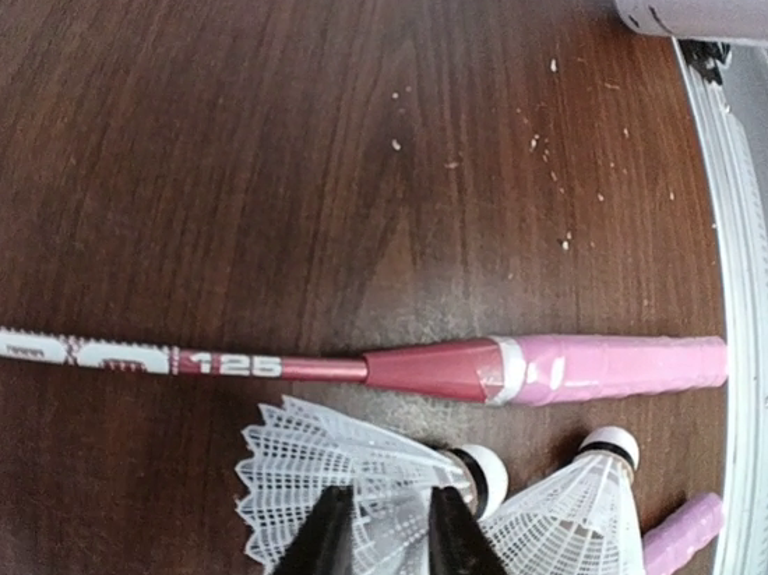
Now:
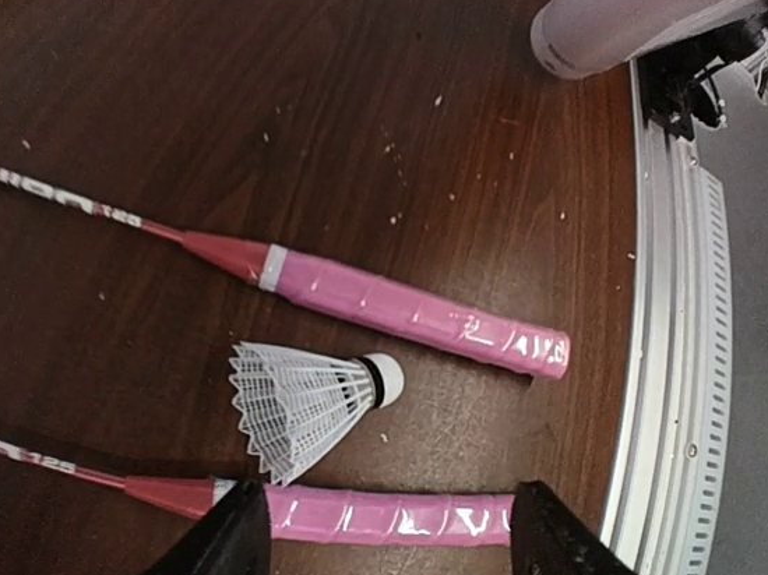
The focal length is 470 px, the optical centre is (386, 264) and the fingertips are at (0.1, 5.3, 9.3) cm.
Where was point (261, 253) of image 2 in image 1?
[492, 359]
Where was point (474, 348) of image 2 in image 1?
[675, 384]
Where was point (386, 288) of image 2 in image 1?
[615, 353]
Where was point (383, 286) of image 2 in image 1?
[613, 352]
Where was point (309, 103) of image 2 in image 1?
[430, 82]
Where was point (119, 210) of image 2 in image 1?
[230, 355]
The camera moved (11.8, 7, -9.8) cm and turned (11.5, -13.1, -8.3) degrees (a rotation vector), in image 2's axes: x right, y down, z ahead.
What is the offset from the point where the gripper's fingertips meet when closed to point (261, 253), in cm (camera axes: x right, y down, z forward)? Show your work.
In image 1: (492, 359)
Lens distortion: small
Corrected for the turn = (492, 359) rotated by (-11.5, 13.1, 8.3) degrees = (600, 501)
Shift in x = 600 - 261 = 339 px
Pixels from centre = 600 - 386 = 214 px
Depth = (focal length * move right - pixels from centre * move ahead) / shift = (470 * 11.8 - 214 * (-9.8)) / 339 = (5546 - (-2097.2)) / 339 = 7643.2 / 339 = 22.5 cm
Right of the camera = (x - centre x) * depth / focal length = (261 - 386) * 22.5 / 470 = -6.0 cm
Down from the camera = (y - centre y) * depth / focal length = (253 - 264) * 22.5 / 470 = -0.5 cm
Offset = (right, down, depth) - fingertips = (-6.0, -0.5, 22.5) - (0.1, 5.3, 9.3) = (-6.1, -5.8, 13.2) cm
Between the fingers? no
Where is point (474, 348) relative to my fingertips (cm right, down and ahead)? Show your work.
In image 1: (675, 384)
Lens distortion: too large to triangulate
Depth by eye: about 23.7 cm
Right of the camera = (x - centre x) * depth / focal length = (474 - 386) * 23.7 / 470 = 4.4 cm
Down from the camera = (y - centre y) * depth / focal length = (348 - 264) * 23.7 / 470 = 4.2 cm
Offset = (right, down, depth) - fingertips = (4.4, 4.2, 23.7) - (0.1, 5.3, 9.3) = (4.3, -1.1, 14.4) cm
Between the fingers? no
